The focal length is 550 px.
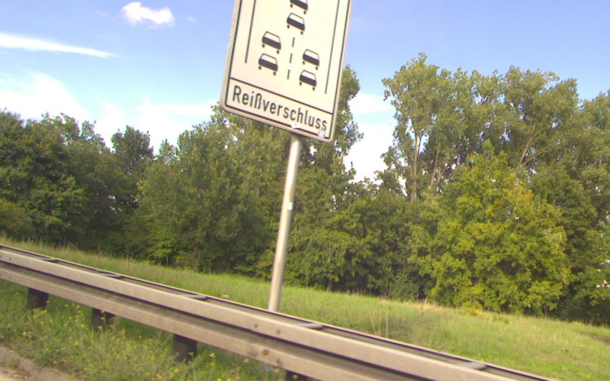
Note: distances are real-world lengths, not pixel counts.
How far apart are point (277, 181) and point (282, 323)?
182 ft

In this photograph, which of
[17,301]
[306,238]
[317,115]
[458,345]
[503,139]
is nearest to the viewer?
[317,115]

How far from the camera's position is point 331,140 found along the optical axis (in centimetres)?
581

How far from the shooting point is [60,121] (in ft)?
210

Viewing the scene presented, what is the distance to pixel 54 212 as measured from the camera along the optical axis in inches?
1664

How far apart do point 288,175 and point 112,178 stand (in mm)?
16357

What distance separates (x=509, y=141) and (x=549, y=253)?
35.7 m

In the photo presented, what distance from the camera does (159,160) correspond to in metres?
53.5

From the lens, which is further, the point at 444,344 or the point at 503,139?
the point at 503,139

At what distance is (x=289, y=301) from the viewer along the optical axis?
1097cm

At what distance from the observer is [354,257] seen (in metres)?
46.5

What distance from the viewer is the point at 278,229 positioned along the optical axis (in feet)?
184

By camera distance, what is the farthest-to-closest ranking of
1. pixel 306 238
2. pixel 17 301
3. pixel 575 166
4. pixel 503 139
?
pixel 503 139 > pixel 575 166 > pixel 306 238 > pixel 17 301

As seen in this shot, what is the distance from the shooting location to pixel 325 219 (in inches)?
1873

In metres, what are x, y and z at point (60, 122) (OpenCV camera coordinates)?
(-21.09, -5.54, 52.75)

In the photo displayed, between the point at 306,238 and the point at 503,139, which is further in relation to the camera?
the point at 503,139

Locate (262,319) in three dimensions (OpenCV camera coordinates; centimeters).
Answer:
(-69, 206, 913)

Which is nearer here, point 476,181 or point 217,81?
point 217,81

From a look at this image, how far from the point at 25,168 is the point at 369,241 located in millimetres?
27249

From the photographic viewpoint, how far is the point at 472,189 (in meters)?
44.3

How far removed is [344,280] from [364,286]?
520 centimetres

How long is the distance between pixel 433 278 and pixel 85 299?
157ft

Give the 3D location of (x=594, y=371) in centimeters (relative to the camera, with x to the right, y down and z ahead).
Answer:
(431, 259, 749)
